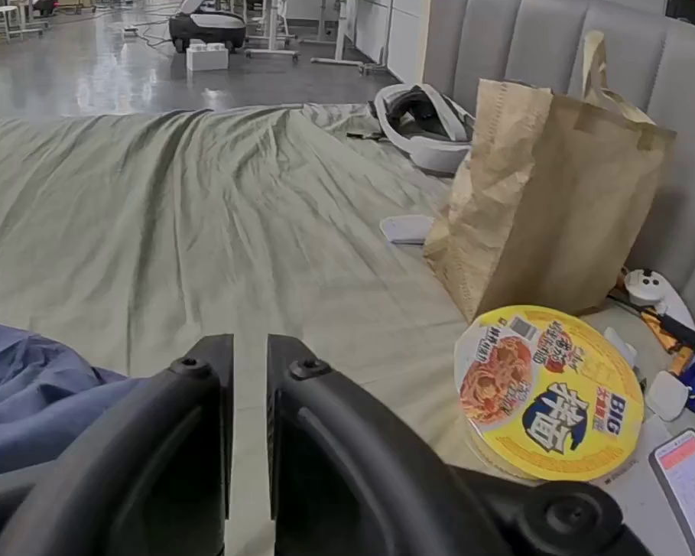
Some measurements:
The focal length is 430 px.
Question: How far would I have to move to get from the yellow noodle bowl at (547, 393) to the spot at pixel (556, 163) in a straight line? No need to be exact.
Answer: approx. 202 millimetres

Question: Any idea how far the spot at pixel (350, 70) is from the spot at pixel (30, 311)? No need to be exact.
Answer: approx. 3594 millimetres

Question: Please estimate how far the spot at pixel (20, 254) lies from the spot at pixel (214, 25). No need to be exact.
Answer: approx. 3552 millimetres

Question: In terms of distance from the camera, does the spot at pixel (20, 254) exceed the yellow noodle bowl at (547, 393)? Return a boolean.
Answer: true

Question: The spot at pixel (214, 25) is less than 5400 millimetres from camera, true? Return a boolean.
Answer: true

